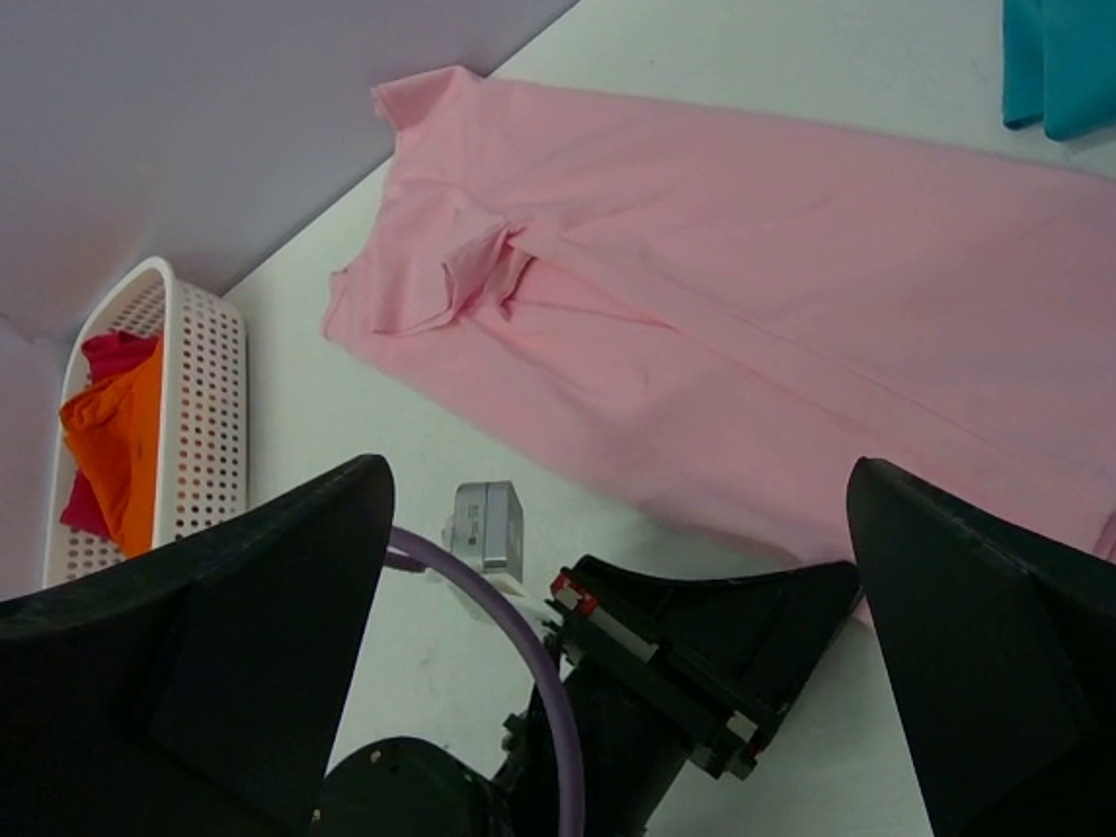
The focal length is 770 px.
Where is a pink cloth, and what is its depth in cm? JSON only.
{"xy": [699, 309], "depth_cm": 41.9}
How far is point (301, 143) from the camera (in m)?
0.634
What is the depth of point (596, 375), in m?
0.454
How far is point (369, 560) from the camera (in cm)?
13.7
